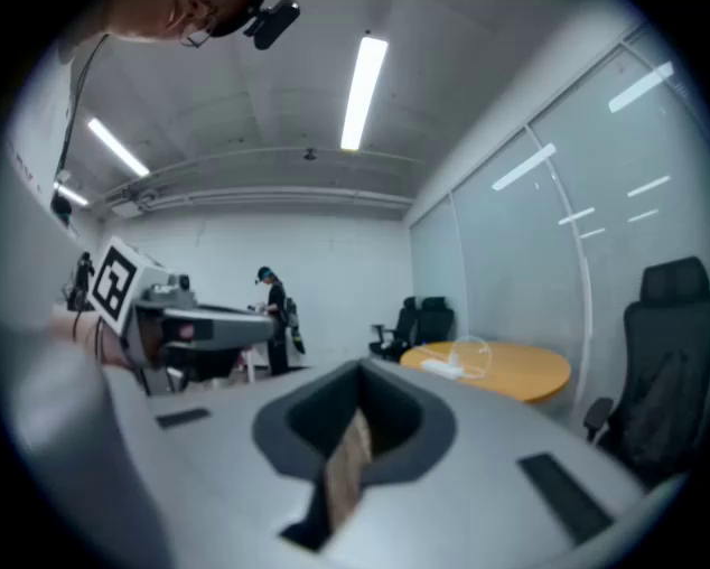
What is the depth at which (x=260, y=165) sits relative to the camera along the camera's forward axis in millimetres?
2348

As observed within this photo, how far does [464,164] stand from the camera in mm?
1326

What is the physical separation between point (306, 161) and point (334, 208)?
0.899 meters

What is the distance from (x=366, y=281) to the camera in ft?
8.826

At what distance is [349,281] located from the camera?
8.722ft

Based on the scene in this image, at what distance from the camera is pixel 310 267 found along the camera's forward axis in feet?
8.535

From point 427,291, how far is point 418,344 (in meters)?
0.741

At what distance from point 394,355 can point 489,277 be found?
151.6 cm

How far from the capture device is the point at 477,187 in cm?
123.8

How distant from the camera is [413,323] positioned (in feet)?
7.265

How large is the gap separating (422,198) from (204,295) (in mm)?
3796

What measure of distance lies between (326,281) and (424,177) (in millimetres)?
2154

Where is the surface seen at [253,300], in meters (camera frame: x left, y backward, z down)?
(1.595, -2.428, 0.262)

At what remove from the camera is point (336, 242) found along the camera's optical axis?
2.688m

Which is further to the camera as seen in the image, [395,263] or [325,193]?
[395,263]

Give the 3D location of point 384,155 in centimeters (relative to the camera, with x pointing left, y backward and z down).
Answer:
(-37.4, -180.4, -164.8)

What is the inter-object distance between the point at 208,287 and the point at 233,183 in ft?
5.992

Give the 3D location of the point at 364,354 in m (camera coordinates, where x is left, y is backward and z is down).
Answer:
(-0.151, -2.606, 1.130)

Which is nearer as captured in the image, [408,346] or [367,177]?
[408,346]

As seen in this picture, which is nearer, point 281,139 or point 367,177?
point 281,139

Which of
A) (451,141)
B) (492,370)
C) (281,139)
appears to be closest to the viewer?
(492,370)

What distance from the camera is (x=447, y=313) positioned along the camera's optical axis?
5.606 feet

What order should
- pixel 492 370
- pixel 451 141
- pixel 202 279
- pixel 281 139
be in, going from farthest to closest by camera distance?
pixel 202 279, pixel 281 139, pixel 451 141, pixel 492 370
